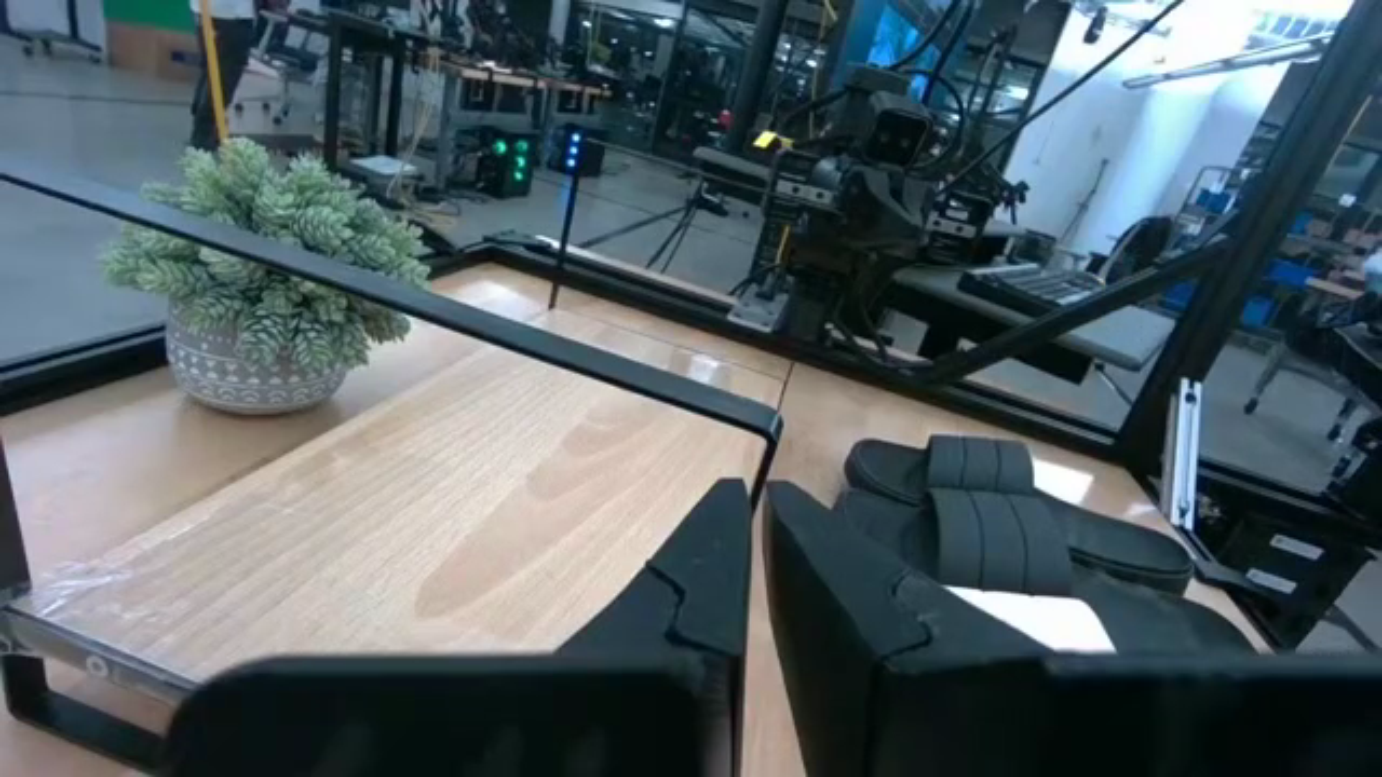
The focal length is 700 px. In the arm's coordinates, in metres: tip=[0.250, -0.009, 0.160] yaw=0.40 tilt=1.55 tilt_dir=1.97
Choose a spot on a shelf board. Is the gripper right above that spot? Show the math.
Shelf board: at (432, 497)
Going straight down, the gripper lands: below the picture
Gap right in the picture ≈ -0.098 m
Gap up in the picture ≈ 0.174 m
Picture right, in the arm's axes = (cos(yaw), sin(yaw)) = (cos(0.40), sin(0.40)) = (0.921, 0.389)
Picture up, in the arm's axes = (-sin(yaw), cos(yaw)) = (-0.389, 0.921)
Move = gap right × picture right + gap up × picture up = -0.098 × (0.921, 0.389) + 0.174 × (-0.389, 0.921) = (-0.158, 0.122) m
Goal = tip + move = (0.250, -0.009) + (-0.158, 0.122) = (0.092, 0.113) m
Length of the move = √((-0.158)² + 0.122²) = 0.200 m
Lined up (within 0.02 m)? 0.200 ≥ 0.02, so no
